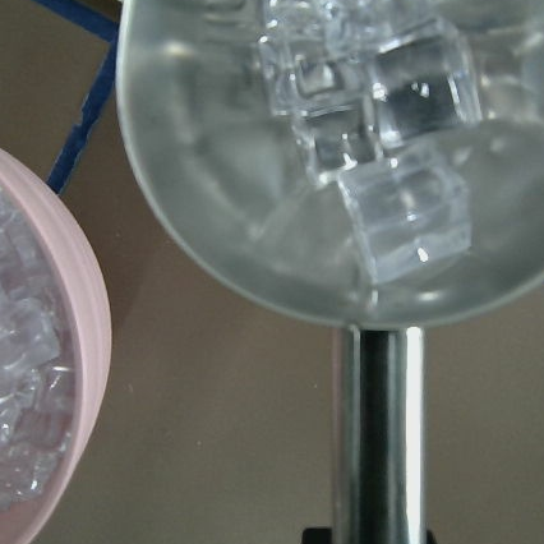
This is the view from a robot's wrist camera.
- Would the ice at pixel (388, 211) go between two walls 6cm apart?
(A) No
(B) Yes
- (B)
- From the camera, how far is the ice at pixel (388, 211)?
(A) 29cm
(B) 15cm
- (B)
